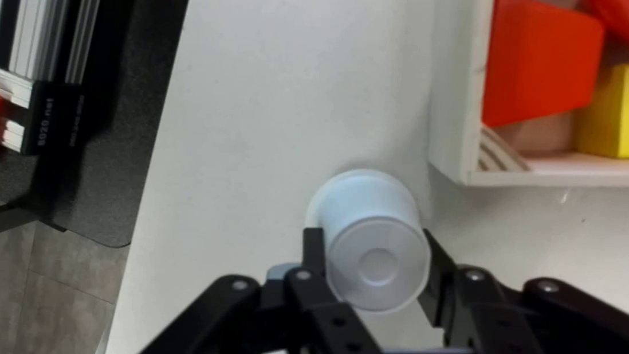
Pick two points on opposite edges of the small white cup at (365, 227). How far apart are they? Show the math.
True span ≈ 5.8 cm
Edge pixels: (345, 173), (397, 310)
Apparent span = √((397 - 345)² + (310 - 173)²) = 147 px
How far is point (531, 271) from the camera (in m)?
0.18
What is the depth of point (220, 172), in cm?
19.4
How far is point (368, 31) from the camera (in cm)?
16.9
